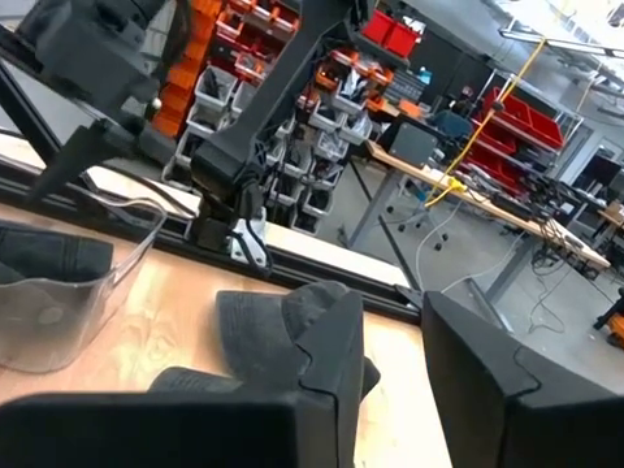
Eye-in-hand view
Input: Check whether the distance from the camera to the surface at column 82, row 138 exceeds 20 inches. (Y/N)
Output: N.
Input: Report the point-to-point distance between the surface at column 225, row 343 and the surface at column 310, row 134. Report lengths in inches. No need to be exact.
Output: 73 inches.
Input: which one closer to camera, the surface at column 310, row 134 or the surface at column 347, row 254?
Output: The surface at column 347, row 254.
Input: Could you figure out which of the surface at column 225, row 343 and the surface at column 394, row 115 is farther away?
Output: The surface at column 394, row 115.
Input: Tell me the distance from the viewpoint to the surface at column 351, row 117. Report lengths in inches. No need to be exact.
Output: 82 inches.
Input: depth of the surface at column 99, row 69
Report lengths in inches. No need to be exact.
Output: 11 inches.
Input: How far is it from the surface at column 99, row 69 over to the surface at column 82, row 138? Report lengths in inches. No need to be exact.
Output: 3 inches.
